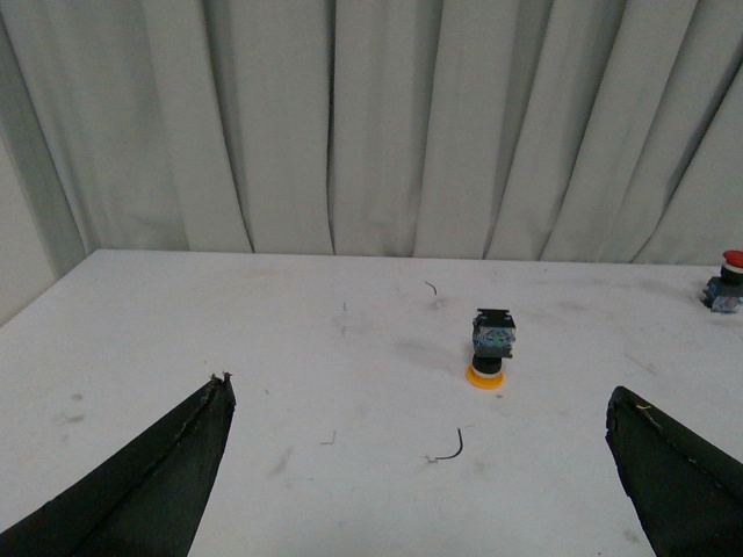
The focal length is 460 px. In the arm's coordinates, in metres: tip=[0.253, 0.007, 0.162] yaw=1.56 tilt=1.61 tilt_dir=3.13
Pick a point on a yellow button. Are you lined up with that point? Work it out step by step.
Yellow button: at (490, 347)
Spot straight below the gripper: below the image
Offset right in the image ≈ 0.110 m
Offset up in the image ≈ 0.284 m
Image right, in the arm's axes = (cos(yaw), sin(yaw)) = (cos(1.56), sin(1.56)) = (0.011, 1.000)
Image up, in the arm's axes = (-sin(yaw), cos(yaw)) = (-1.000, 0.011)
Move = offset right × image right + offset up × image up = 0.110 × (0.011, 1.000) + 0.284 × (-1.000, 0.011) = (-0.283, 0.113) m
New position = tip + move = (0.253, 0.007) + (-0.283, 0.113) = (-0.030, 0.120) m
Distance to move = √((-0.283)² + 0.113²) = 0.305 m
Lined up (within 0.02 m)? 0.305 ≥ 0.02, so no
